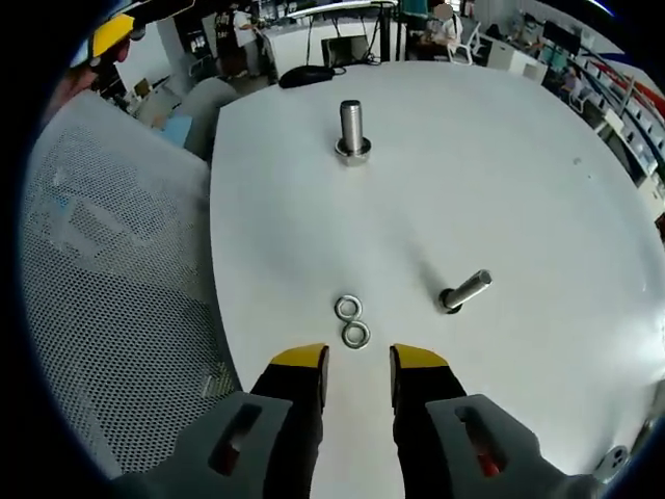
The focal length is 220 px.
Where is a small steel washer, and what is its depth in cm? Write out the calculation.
Position in the image: (354, 324)
Edges: (342, 334), (370, 334)
Size in the image = 370 - 342 = 28 px
True size: about 1.9 cm
Depth = focal length * true size / size in the image = 220 * 1.9 / 28 = 14.9 cm
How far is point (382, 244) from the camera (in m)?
0.171
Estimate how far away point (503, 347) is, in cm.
12.6
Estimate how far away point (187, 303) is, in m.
0.166
